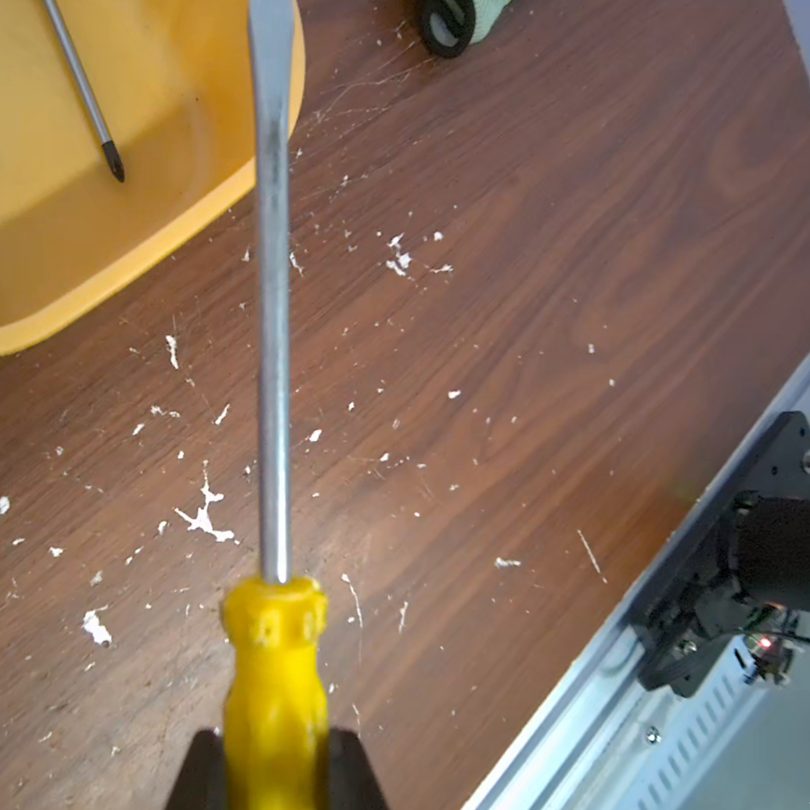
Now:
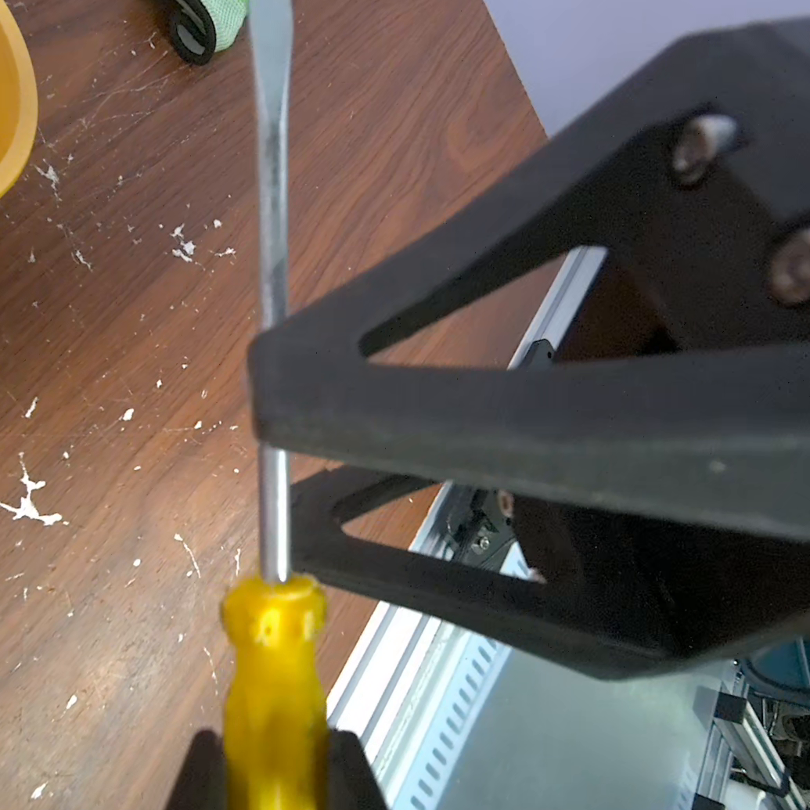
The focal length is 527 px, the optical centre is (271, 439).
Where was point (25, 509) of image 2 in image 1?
[200, 520]
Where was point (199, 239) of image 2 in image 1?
[416, 251]
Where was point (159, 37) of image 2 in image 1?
[407, 27]
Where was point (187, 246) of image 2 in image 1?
[402, 258]
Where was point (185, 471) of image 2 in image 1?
[364, 509]
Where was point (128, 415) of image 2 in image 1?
[315, 436]
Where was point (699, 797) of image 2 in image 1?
out of view
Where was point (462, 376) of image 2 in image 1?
moved
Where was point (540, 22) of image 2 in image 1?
out of view
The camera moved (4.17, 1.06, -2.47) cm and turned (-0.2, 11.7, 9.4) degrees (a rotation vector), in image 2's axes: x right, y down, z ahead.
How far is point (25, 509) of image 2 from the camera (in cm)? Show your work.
Same point in image 1: (200, 520)
Lens distortion: small
Corrected for the turn = (200, 520) rotated by (0.2, -11.7, -9.4) degrees = (101, 542)
Shift in x = 101 − 25 = 76 px
Pixels from centre = 101 − 271 = -170 px
Depth = (focal length × move right − pixels from centre × move ahead) ÷ shift = (527 × 4.17 − (-170) × (-2.47)) ÷ 76 = (2197.59 − 419.9) ÷ 76 = 1777.69 ÷ 76 = 23.4 cm
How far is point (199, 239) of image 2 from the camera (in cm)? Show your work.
Same point in image 1: (416, 251)
Lens distortion: small, but non-square pixels can throw off triangulation
Estimated depth ≈ 28.9 cm
